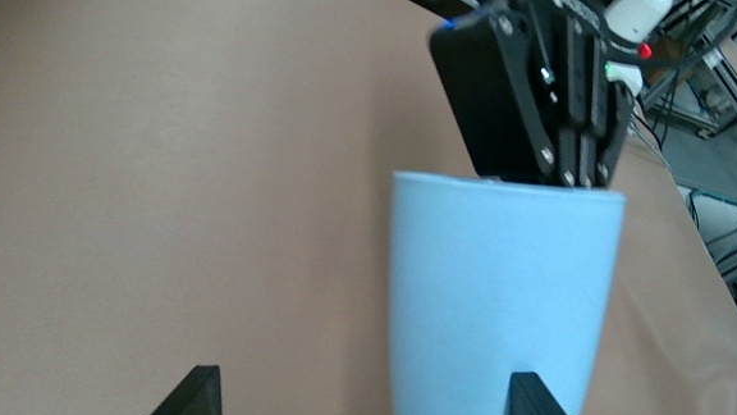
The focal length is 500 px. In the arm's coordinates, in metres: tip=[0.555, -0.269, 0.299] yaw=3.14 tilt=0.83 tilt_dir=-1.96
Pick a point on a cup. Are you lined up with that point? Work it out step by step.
Cup: at (498, 338)
Going straight down, the gripper lands: below the image
Gap right in the image ≈ 0.027 m
Gap up in the image ≈ 0.003 m
Image right, in the arm's axes = (cos(yaw), sin(yaw)) = (cos(3.14), sin(3.14)) = (-1.000, 0.002)
Image up, in the arm's axes = (-sin(yaw), cos(yaw)) = (-0.002, -1.000)
Move = gap right × image right + gap up × image up = 0.027 × (-1.000, 0.002) + 0.003 × (-0.002, -1.000) = (-0.027, -0.003) m
New position = tip + move = (0.555, -0.269) + (-0.027, -0.003) = (0.528, -0.272) m
Length of the move = √((-0.027)² + (-0.003)²) = 0.027 m
Lined up (within 0.02 m)? 0.027 ≥ 0.02, so no
